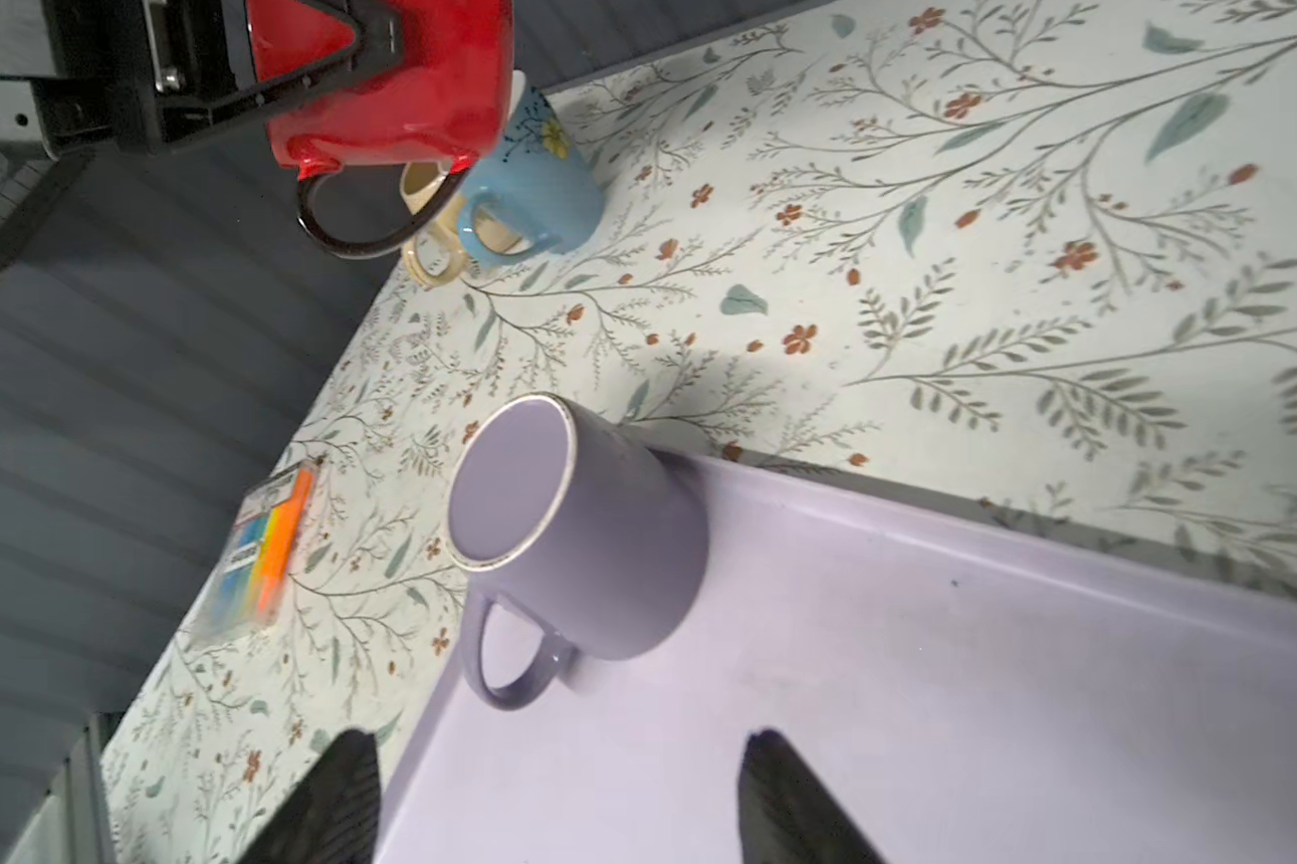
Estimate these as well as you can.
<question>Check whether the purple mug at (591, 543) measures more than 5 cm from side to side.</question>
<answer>yes</answer>
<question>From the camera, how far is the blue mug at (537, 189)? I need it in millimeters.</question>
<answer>448 mm</answer>
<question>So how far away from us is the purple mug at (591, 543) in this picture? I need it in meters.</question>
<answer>0.250 m</answer>
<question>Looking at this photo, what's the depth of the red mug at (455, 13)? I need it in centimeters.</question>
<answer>22.4 cm</answer>
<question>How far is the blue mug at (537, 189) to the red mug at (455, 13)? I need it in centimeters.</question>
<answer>22.5 cm</answer>
